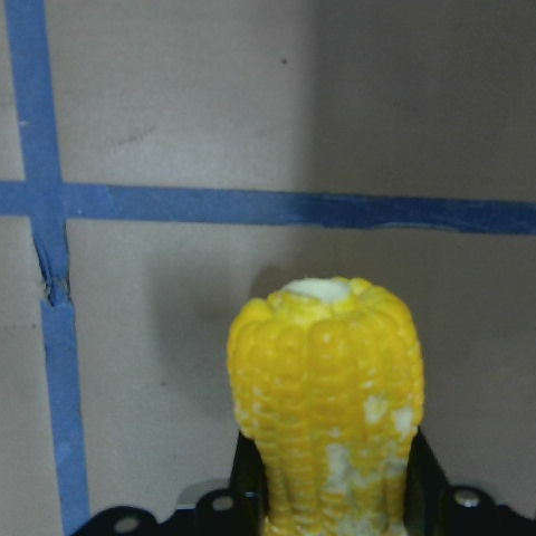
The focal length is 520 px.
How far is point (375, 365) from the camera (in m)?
0.128
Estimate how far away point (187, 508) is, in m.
0.117
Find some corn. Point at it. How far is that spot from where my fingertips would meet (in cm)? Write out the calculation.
Where the fingertips would meet: at (327, 455), depth: about 16.0 cm
Corn: at (325, 367), depth: about 12.6 cm
Forward = object depth - fingertip depth = 12.6 - 16.0 = -3.4 cm
Right of the fingertips: about -0.3 cm
Down from the fingertips: about -3.4 cm
Total distance = sqrt(forward^2 + right^2 + down^2) = sqrt((-3.4)^2 + (-0.3)^2 + (-3.4)^2) = 4.8 cm
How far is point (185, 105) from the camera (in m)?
0.162
